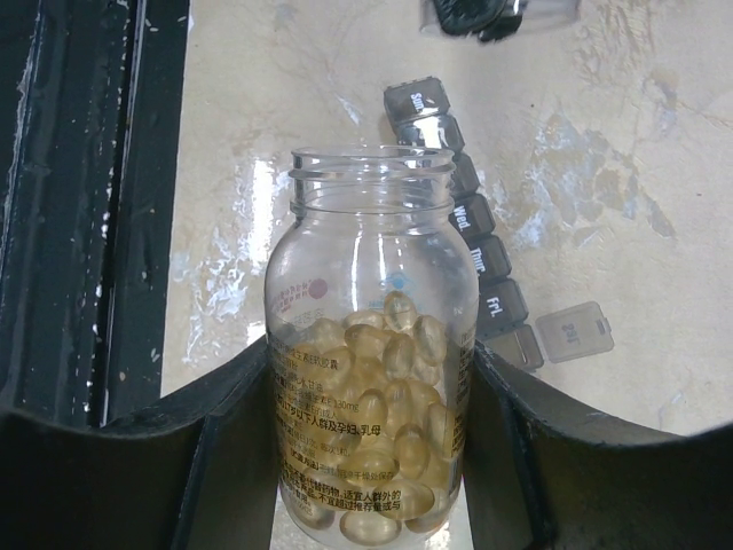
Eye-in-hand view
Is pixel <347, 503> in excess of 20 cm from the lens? nope
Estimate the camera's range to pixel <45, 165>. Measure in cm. around 29.6 cm
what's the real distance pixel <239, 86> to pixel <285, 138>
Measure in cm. around 5.2 cm
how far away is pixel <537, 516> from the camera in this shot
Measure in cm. around 7.0 cm
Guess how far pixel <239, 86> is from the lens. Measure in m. around 0.317 m
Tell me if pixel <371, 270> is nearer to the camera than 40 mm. nope
